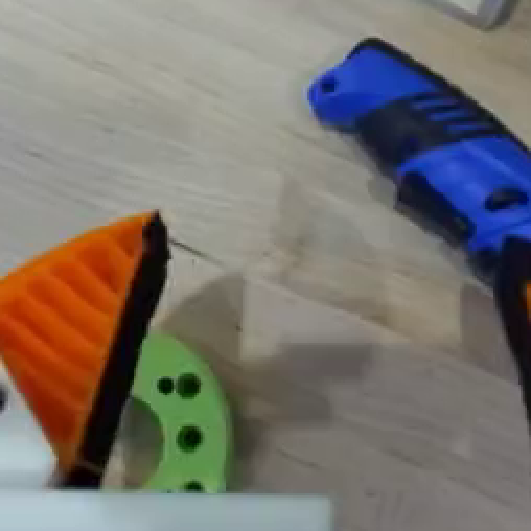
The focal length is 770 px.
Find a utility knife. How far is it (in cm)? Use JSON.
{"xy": [479, 174], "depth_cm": 29.7}
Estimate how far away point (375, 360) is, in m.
0.314
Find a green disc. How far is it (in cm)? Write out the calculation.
Position in the image: (172, 427)
Edge pixels: (149, 411), (231, 411)
Size in pixels = 231 − 149 = 82 px
Actual size ≈ 3.0 cm
Distance from the camera = focal length × actual size ÷ size in pixels = 770 × 3.0 ÷ 82 = 28.2 cm
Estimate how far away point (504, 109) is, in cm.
34.6
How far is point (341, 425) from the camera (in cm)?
30.6
